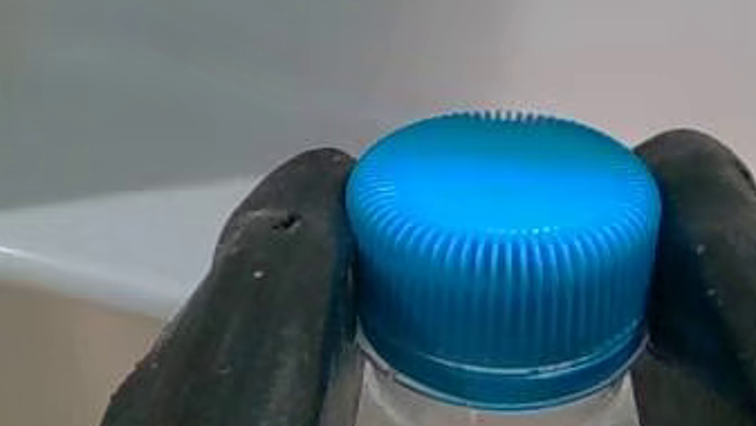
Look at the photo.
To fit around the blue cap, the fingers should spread 0.026 metres.
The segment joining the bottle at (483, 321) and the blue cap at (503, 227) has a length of 0.008 metres.
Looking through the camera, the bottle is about 0.075 metres away.
